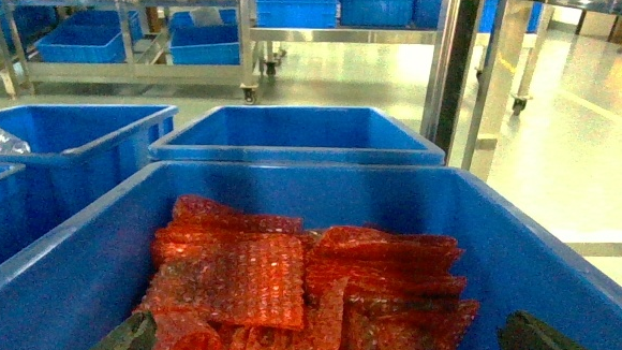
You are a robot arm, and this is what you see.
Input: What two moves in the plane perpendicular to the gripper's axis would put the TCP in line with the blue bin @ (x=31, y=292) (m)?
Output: It's 0.16 metres left and 0.09 metres down.
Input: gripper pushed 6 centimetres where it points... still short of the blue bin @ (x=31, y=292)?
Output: yes
